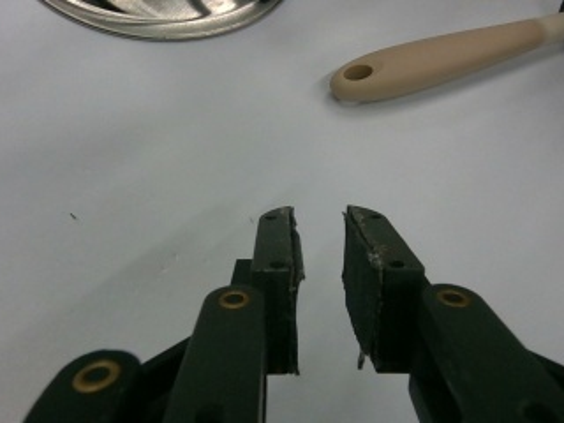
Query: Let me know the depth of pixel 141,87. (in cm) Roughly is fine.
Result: About 16 centimeters.
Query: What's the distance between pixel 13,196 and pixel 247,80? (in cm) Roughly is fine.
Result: Roughly 10 centimeters in a straight line.
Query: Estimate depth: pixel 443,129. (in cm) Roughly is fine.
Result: Roughly 18 centimeters from the viewpoint.
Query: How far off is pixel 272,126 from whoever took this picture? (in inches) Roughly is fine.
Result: Approximately 6 inches.
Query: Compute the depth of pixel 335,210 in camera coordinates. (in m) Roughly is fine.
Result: Maybe 0.15 meters.
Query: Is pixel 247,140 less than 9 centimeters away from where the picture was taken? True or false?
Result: false
